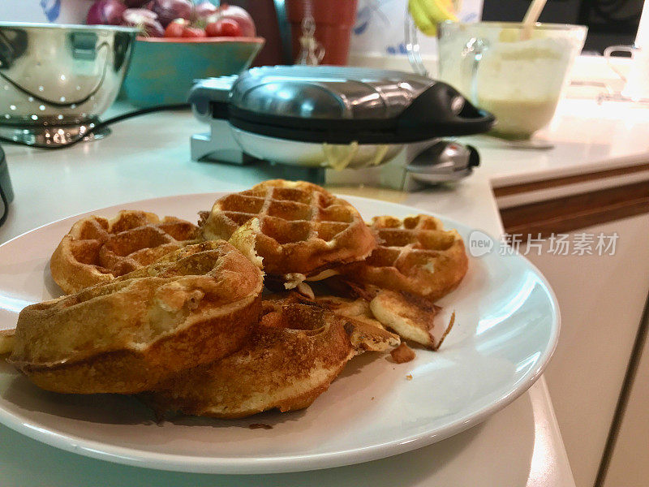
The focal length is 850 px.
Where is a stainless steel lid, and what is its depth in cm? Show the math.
Location: (337, 105)
Endpoints: (189, 97), (493, 117)
Size in the image = √((493 − 189)² + (117 − 97)²) = 305 px
Physical size ≈ 29.5 cm
Depth = focal length × physical size / size in the image = 850 × 29.5 / 305 = 82.2 cm
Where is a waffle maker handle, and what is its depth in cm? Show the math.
Location: (443, 114)
Endpoints: (401, 113), (495, 117)
Size in the image = √((495 − 401)² + (117 − 113)²) = 94 px
Physical size ≈ 9.0 cm
Depth = focal length × physical size / size in the image = 850 × 9.0 / 94 = 81.4 cm
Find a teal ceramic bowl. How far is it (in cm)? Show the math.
Location: (182, 65)
Endpoints: (124, 83), (262, 42)
Size in the image = √((262 − 124)² + (83 − 42)²) = 144 px
Physical size ≈ 19.8 cm
Depth = focal length × physical size / size in the image = 850 × 19.8 / 144 = 116.9 cm
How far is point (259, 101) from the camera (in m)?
0.830
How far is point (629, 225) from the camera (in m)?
1.038
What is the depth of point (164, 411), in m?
0.510
